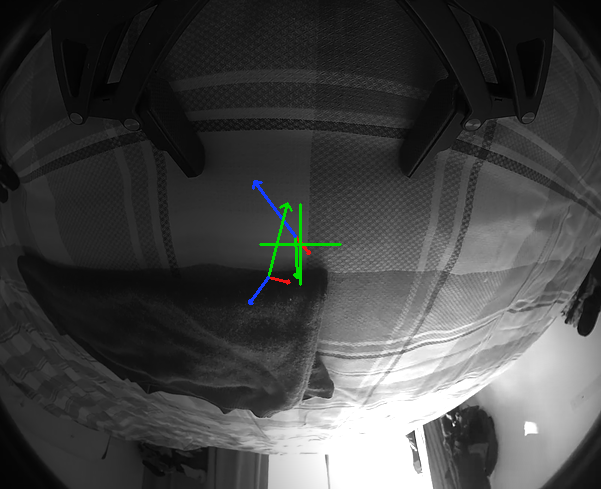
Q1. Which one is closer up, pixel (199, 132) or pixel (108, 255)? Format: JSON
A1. {"result": "pixel (199, 132)"}

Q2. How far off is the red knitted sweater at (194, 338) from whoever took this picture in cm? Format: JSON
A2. {"result_cm": 13.2}

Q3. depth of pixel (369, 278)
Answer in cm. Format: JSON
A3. {"result_cm": 12.0}

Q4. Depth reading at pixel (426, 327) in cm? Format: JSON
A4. {"result_cm": 16.0}

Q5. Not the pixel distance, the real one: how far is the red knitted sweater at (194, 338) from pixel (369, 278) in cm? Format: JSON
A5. {"result_cm": 11.7}

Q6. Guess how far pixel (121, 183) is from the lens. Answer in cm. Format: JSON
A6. {"result_cm": 9.1}

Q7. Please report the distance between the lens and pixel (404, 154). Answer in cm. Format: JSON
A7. {"result_cm": 8.5}

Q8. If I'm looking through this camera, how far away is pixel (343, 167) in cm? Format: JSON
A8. {"result_cm": 8.9}

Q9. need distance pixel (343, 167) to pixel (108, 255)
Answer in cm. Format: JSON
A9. {"result_cm": 15.3}

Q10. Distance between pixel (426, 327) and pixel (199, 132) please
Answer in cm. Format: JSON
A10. {"result_cm": 19.9}

